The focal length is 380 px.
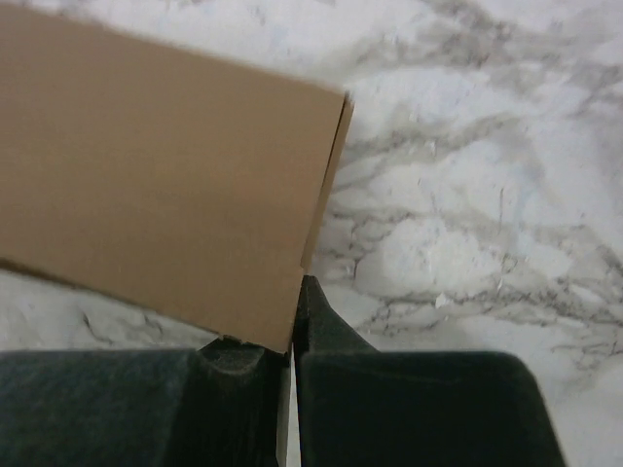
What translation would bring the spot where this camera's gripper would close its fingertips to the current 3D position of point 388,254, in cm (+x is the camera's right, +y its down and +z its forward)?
(5.1, -0.7, 7.3)

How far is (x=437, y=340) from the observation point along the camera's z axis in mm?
216

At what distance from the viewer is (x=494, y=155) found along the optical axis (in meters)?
0.223

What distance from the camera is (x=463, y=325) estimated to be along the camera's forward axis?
216 mm

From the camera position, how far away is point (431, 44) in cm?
23.2

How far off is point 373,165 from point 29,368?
0.691 feet

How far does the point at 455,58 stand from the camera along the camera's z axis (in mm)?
230

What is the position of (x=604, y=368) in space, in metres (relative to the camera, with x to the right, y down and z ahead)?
(0.160, 0.073, 0.208)

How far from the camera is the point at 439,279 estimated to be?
219 mm

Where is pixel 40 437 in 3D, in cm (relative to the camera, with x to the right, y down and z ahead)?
(-2.1, 1.6, 3.0)

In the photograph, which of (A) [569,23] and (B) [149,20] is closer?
(A) [569,23]

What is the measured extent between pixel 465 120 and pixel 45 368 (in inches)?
9.36

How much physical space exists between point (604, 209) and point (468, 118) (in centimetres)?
9.3

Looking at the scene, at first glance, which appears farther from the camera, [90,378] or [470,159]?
[470,159]

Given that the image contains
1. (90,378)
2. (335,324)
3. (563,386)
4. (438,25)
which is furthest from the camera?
(438,25)

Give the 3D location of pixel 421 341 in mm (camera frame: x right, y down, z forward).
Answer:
(62, 60, 217)

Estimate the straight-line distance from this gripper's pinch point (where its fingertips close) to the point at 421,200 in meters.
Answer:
0.109

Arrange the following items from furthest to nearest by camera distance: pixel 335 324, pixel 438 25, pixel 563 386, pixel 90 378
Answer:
pixel 438 25 > pixel 563 386 > pixel 335 324 > pixel 90 378

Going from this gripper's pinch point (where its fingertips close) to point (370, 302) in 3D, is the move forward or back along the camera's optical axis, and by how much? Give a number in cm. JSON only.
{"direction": "forward", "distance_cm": 7.2}

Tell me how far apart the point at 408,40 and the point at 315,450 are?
0.827 feet

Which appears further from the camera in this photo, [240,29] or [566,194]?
[240,29]

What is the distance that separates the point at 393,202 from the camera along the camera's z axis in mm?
225

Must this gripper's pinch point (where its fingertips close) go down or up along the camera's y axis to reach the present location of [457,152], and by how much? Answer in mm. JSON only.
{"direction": "up", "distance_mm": 67}

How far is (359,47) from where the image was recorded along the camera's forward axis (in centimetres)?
23.5

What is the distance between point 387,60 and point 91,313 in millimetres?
239

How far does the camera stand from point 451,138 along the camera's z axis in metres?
0.226
